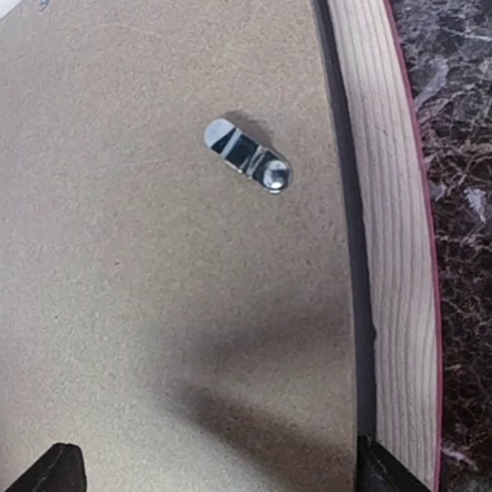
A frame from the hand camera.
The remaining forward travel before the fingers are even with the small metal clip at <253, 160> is 5.7cm.
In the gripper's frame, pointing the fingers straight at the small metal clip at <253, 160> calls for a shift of 1.0cm to the right and 5.5cm up.
